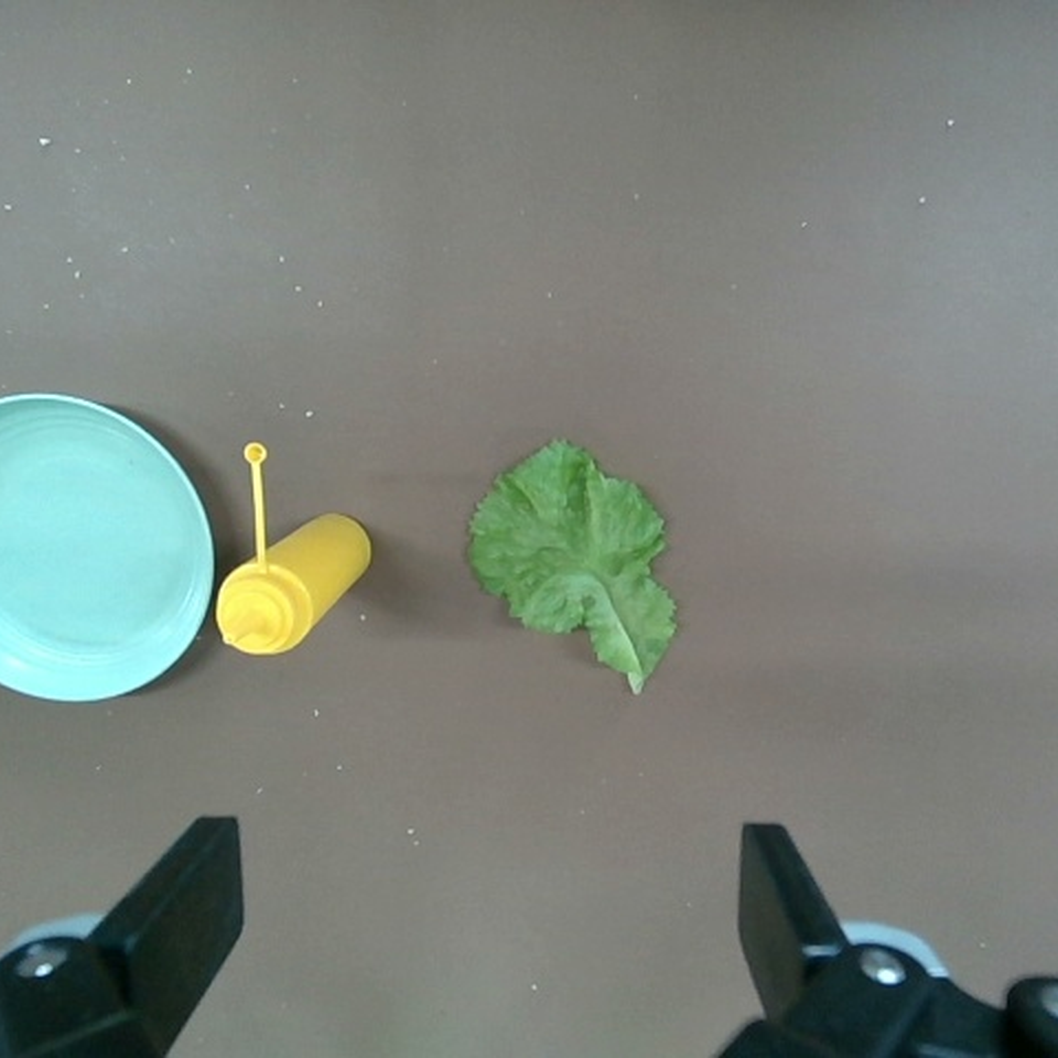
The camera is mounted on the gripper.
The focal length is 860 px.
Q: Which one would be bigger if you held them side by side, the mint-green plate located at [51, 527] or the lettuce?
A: the mint-green plate
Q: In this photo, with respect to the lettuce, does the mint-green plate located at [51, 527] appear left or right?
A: left
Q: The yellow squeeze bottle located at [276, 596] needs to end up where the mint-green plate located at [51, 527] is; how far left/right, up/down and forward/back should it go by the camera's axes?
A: 19.4 cm left, 3.4 cm up, 14.2 cm forward
